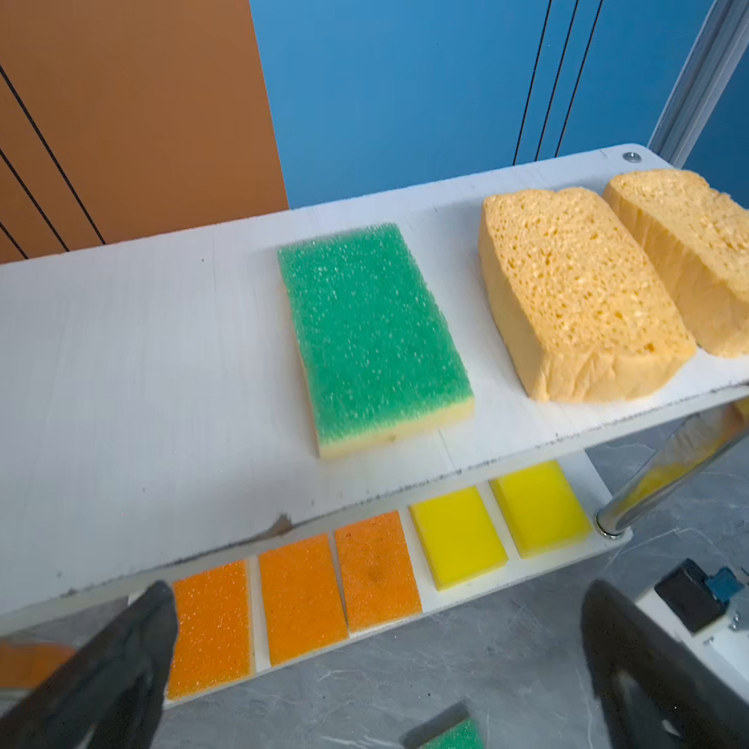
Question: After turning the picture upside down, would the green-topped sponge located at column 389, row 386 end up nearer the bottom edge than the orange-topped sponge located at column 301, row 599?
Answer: yes

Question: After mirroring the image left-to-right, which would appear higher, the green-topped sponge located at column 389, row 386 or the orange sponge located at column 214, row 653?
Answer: the green-topped sponge

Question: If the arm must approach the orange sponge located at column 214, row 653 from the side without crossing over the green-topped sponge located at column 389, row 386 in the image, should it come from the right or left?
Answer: left

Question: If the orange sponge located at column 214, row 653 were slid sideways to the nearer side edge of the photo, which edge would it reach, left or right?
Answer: left

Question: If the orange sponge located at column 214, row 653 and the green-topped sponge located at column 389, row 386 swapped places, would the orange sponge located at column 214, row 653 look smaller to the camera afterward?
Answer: no

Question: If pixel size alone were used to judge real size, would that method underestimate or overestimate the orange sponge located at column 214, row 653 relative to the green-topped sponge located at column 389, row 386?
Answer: underestimate

